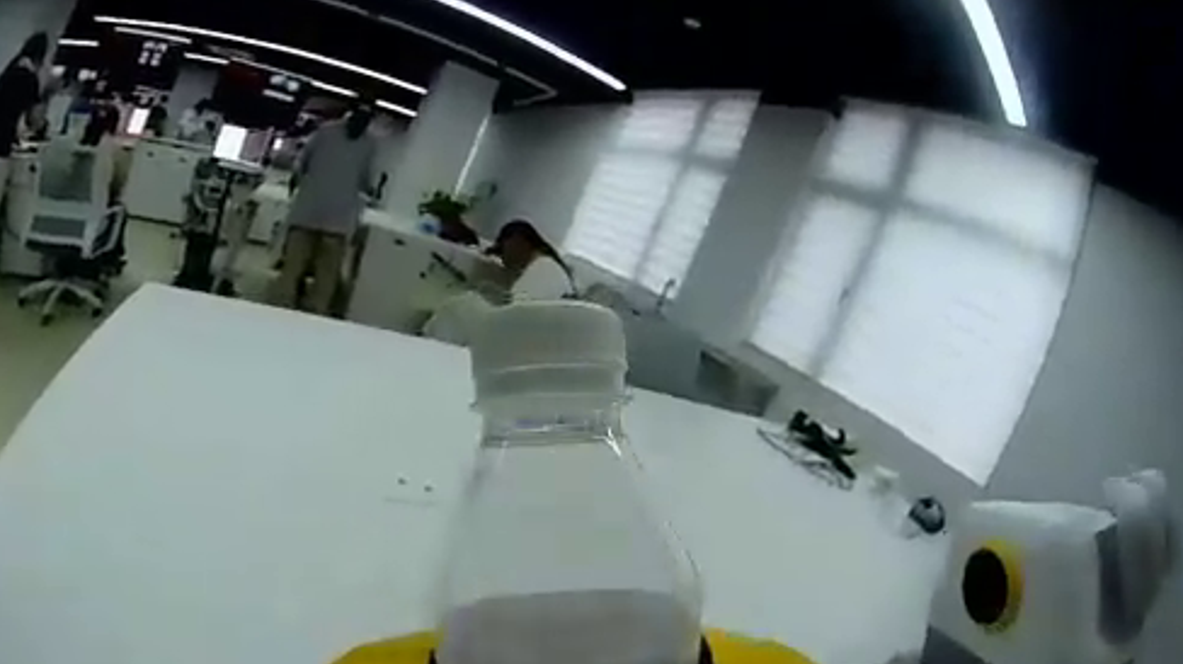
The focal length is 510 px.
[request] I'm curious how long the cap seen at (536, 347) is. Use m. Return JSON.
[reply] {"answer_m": 0.03}
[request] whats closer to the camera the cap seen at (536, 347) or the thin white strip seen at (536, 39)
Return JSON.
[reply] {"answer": "cap"}
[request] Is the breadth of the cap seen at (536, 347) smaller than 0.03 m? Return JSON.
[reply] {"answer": true}
